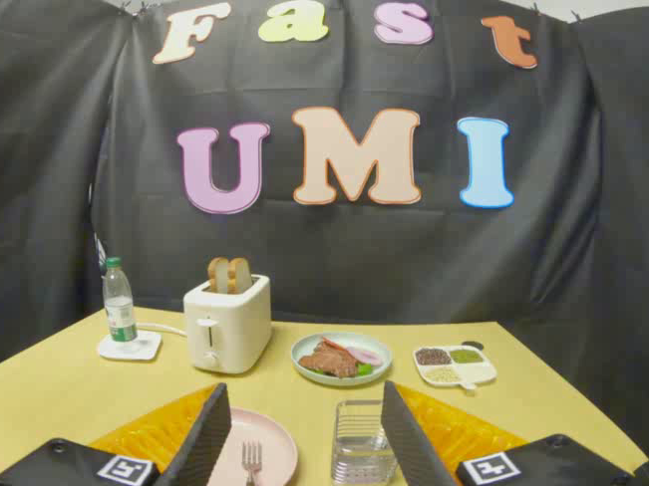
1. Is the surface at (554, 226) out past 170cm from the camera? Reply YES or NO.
NO
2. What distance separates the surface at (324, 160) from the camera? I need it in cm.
87.0cm
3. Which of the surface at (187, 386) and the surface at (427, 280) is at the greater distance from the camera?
the surface at (427, 280)
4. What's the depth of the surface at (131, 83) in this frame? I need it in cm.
86.2cm
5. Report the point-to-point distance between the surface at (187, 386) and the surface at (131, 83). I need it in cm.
110.6cm
